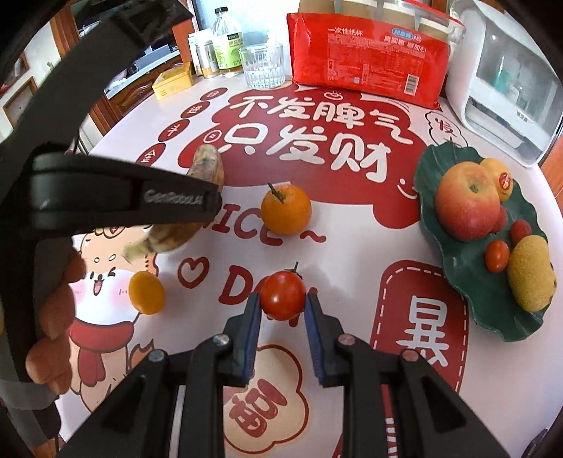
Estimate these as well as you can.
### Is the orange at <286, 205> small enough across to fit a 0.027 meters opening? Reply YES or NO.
NO

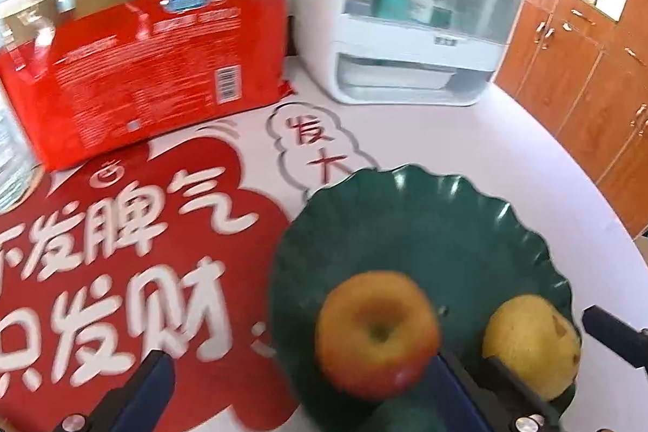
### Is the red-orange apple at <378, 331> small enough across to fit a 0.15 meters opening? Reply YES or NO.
YES

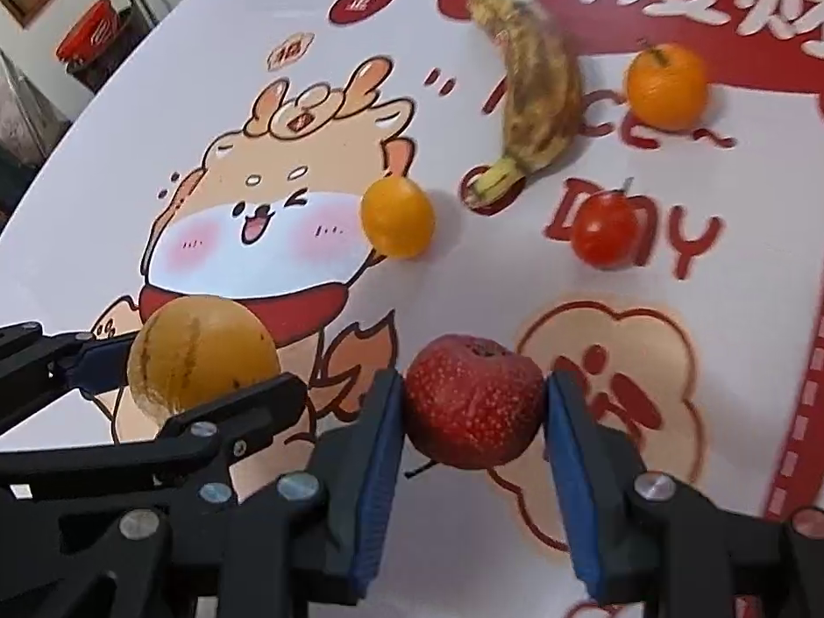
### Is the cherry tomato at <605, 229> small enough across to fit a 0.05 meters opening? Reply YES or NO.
YES

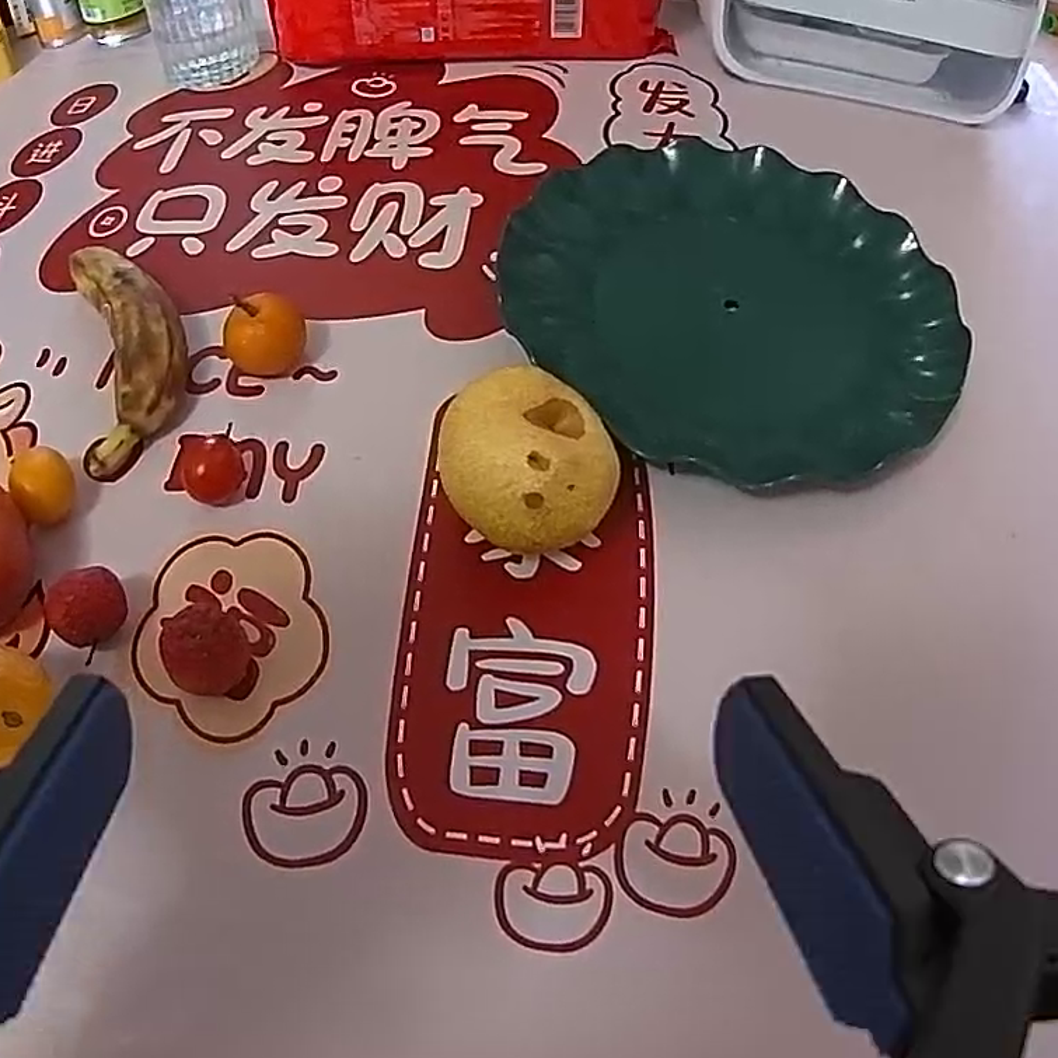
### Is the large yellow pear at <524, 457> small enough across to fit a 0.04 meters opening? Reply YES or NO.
NO

